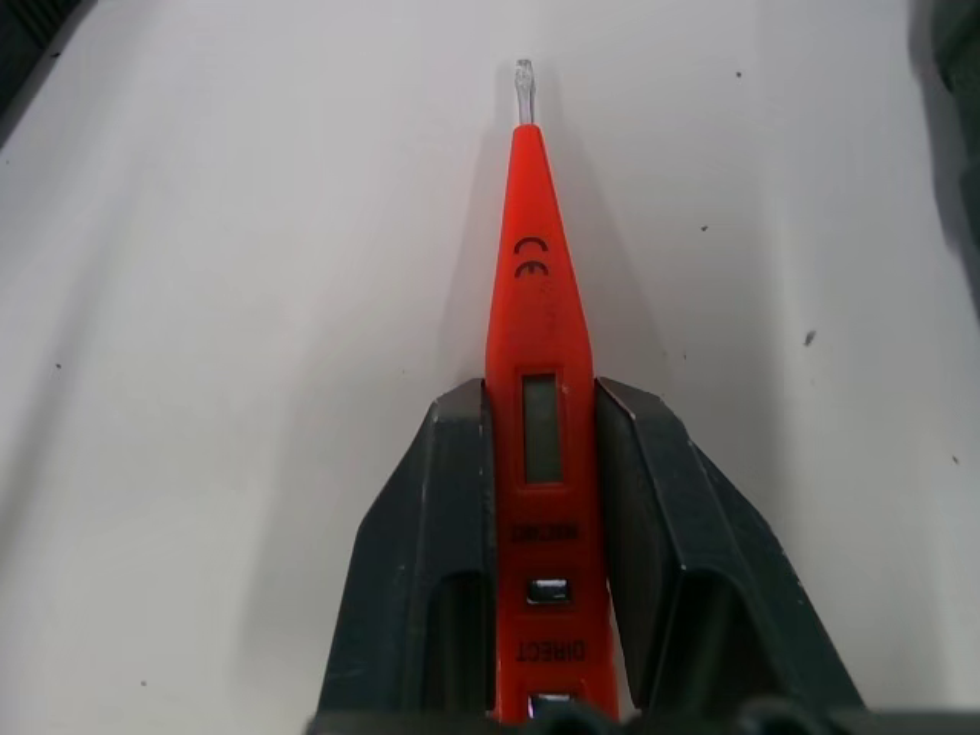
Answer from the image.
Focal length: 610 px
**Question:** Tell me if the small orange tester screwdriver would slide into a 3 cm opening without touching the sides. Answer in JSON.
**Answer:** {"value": true}

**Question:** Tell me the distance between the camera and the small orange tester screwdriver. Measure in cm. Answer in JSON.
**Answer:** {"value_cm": 8.7}

